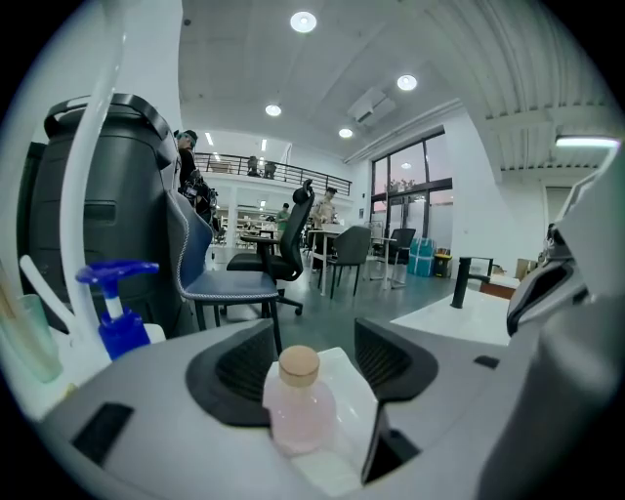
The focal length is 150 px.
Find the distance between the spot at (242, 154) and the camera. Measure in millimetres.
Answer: 4554 mm
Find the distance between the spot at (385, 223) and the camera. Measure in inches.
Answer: 209.1 in
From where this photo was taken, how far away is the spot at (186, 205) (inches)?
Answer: 20.1 in
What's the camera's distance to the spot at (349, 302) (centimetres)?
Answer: 148.8 cm
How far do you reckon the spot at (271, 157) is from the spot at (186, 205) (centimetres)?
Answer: 572.9 cm
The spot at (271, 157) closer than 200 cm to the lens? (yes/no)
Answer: no
